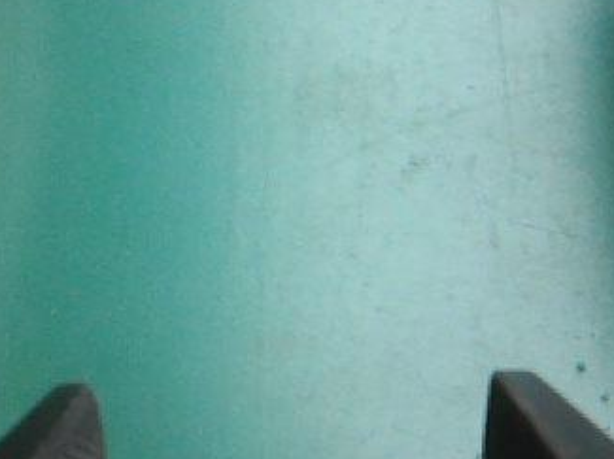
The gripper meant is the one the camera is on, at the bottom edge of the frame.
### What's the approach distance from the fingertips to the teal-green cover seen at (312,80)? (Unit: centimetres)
20.1 centimetres

